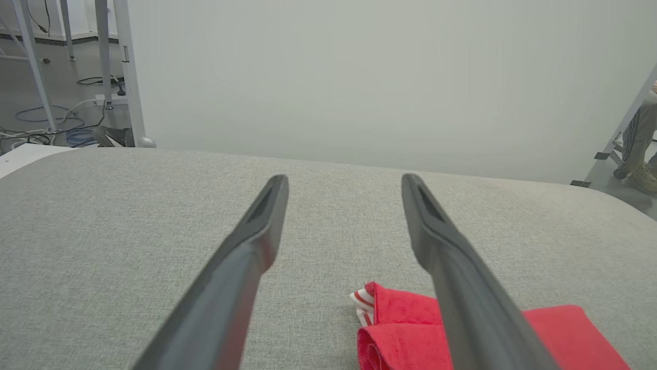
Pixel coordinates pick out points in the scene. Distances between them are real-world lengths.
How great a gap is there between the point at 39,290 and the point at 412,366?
29.0 cm

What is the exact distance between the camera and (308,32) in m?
0.579

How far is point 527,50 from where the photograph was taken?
59.5cm

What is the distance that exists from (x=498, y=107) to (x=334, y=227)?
1.890 feet

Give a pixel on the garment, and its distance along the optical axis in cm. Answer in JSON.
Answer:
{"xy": [404, 333], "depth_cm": 20.3}

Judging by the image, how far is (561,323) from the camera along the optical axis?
0.798 feet

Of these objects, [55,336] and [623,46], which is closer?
[55,336]

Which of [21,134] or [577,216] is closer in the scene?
[577,216]

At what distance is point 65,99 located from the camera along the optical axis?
147.0 cm

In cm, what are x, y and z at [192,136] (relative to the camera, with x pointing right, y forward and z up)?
(-34.0, 71.5, 12.1)

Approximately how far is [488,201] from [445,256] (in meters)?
0.435

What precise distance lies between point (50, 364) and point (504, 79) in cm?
82.3

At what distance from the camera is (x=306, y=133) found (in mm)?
707

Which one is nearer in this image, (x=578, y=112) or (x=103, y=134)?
(x=578, y=112)

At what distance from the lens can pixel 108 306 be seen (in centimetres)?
22.6

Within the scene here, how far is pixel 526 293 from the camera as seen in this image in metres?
0.293

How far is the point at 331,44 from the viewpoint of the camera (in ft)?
1.944

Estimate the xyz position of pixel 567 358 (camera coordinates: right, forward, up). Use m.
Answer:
(0.181, 0.214, -0.132)
